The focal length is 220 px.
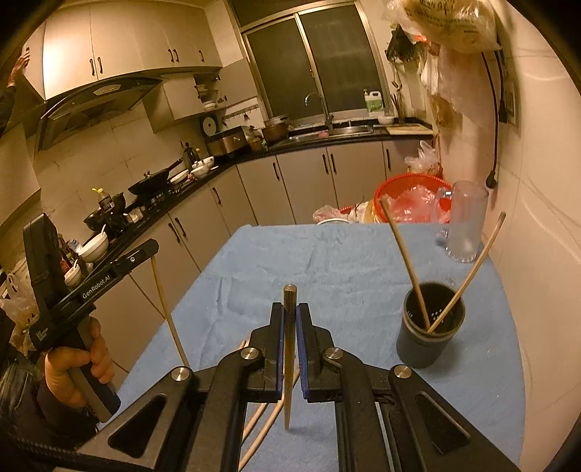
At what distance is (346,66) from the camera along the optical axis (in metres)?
1.35

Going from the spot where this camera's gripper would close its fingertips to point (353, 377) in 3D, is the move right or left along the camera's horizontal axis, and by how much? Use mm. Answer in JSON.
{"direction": "right", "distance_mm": 22}

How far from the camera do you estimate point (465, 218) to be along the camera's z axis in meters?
0.31

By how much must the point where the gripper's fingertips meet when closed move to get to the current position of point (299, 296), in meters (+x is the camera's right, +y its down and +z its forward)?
(0.023, 0.049, 0.289)

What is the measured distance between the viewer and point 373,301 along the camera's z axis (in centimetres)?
35.9

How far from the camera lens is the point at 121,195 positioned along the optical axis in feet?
3.19

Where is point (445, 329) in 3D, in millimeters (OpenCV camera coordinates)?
(210, 104, 225)

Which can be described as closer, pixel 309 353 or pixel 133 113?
pixel 309 353

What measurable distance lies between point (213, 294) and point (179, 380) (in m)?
0.44

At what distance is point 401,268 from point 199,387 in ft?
1.38

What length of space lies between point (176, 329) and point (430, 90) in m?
1.14

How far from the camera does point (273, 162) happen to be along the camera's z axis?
1.50m

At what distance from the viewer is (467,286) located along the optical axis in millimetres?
308

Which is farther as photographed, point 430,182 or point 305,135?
point 305,135

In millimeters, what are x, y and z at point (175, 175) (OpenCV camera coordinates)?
(-925, -626, 1615)

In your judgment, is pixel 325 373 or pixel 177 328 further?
pixel 177 328

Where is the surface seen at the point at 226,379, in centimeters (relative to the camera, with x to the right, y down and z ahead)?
(-2.0, 4.3, 6.5)

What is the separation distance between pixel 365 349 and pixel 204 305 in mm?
339

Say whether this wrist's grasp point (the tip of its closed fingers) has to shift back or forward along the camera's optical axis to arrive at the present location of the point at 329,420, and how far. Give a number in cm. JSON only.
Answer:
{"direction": "forward", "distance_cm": 9.4}

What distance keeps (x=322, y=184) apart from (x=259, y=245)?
1053mm

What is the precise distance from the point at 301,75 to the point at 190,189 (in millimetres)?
1405

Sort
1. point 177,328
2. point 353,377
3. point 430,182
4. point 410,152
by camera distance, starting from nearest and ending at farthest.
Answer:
1. point 353,377
2. point 177,328
3. point 430,182
4. point 410,152

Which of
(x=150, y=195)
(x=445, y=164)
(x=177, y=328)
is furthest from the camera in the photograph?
(x=150, y=195)

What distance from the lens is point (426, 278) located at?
359 mm

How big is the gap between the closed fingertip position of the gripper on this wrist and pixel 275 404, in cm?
22.1

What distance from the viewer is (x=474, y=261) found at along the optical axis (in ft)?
1.13

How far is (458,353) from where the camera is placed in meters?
0.23
